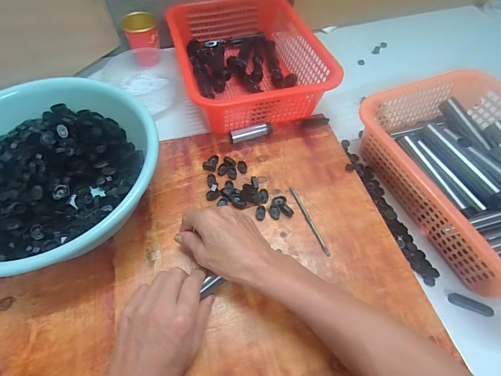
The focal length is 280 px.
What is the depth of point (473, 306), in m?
0.35
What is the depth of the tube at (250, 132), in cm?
48.8
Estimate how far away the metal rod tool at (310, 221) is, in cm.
41.0
